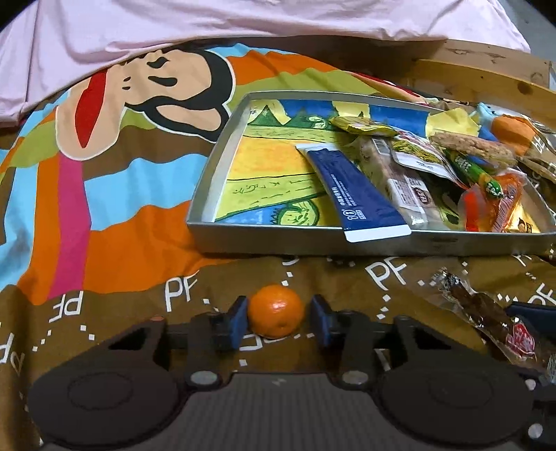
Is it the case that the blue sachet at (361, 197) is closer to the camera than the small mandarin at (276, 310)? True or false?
false
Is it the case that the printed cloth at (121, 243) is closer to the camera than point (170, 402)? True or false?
false
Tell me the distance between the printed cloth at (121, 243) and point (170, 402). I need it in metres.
0.189
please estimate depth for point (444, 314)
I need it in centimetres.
13.3
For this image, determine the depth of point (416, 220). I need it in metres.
0.163
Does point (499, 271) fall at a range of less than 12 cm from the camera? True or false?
false
